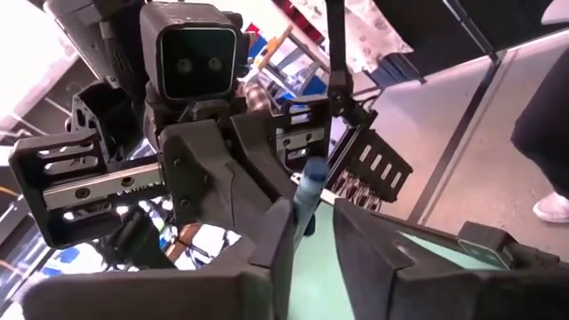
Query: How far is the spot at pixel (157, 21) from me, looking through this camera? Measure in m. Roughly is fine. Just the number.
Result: 0.15
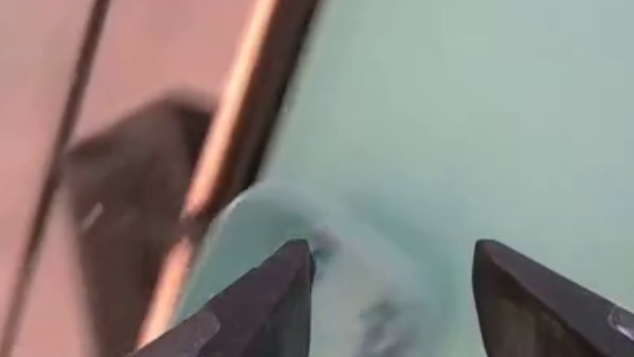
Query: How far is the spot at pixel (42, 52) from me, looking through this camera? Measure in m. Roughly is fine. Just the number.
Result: 1.70
